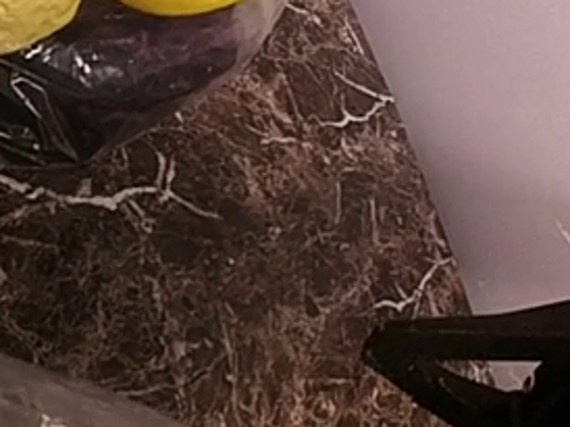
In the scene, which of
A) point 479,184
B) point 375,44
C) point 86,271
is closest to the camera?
point 86,271

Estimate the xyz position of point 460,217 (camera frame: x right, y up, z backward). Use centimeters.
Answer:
(19.9, -0.4, -79.5)

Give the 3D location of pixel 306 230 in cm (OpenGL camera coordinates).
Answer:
(1.5, -1.2, -50.6)

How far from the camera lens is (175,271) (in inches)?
15.06

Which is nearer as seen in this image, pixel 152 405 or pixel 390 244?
pixel 152 405

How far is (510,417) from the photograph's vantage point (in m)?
0.205

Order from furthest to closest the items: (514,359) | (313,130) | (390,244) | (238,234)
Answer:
(390,244) → (313,130) → (238,234) → (514,359)

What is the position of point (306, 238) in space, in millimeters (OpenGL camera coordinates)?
(15, -17, -504)

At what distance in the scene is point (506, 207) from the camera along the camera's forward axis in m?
0.766

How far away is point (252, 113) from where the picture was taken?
50.5 centimetres

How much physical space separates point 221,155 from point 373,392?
0.662ft

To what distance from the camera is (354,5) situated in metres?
0.843

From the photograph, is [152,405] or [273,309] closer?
[152,405]

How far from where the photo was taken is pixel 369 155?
0.640 meters

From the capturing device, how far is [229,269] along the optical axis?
16.55 inches

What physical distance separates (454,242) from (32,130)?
60.8 cm

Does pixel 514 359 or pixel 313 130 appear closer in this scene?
pixel 514 359

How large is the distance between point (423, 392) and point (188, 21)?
6.68 inches

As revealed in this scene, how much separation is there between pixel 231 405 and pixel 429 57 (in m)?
0.543

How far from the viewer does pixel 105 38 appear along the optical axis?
261 millimetres

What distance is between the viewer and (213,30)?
11.39 inches

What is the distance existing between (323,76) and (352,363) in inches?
10.32

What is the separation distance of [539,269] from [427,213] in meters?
0.157
